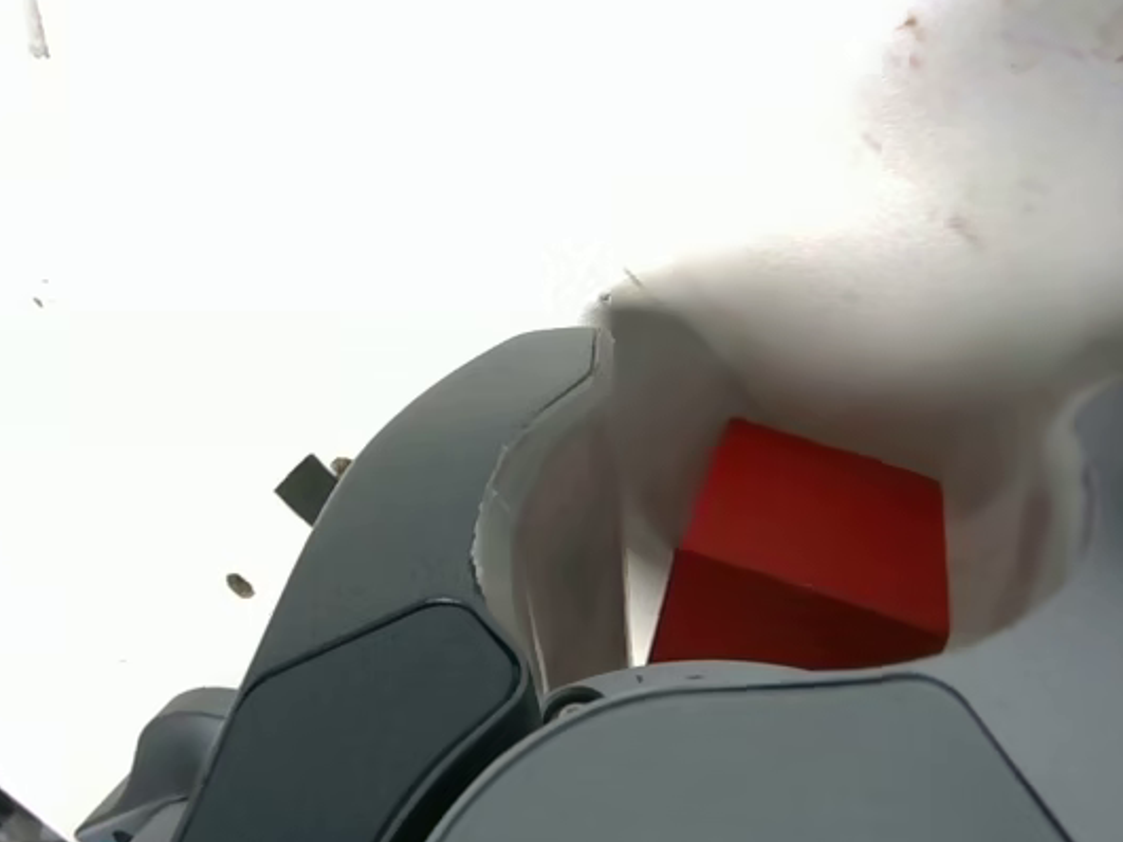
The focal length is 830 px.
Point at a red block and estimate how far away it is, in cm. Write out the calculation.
Location: (811, 555)
Edge pixels: (685, 538), (948, 602)
Span in pixels = √((948 - 685)² + (602 - 538)²) = 271 px
Real span ≈ 3.9 cm
Depth = focal length · real span / span in pixels = 830 · 3.9 / 271 = 11.9 cm
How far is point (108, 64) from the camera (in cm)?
15.8
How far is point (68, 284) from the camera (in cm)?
19.1
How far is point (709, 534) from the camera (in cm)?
12.5
